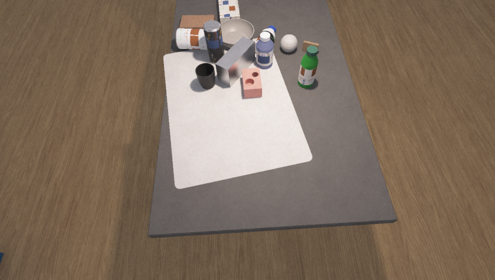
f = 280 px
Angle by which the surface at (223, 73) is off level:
90 degrees
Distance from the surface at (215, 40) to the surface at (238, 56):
87mm
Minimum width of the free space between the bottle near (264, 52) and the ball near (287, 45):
48mm
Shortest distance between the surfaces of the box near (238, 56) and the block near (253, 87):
8mm
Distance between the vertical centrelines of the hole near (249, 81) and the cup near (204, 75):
138mm
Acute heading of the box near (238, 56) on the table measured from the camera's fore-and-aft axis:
37 degrees
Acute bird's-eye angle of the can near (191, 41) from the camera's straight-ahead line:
81 degrees
